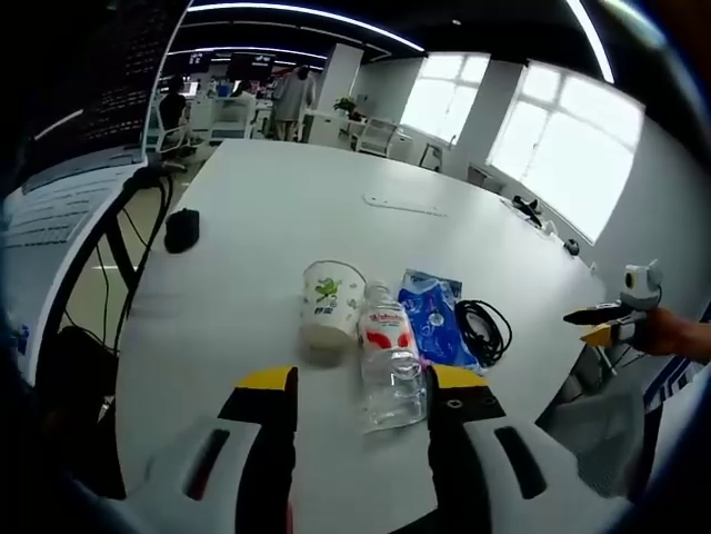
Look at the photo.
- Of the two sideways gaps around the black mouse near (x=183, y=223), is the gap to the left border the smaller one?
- yes
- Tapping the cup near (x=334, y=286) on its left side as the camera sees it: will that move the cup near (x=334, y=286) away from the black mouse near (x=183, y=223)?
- yes
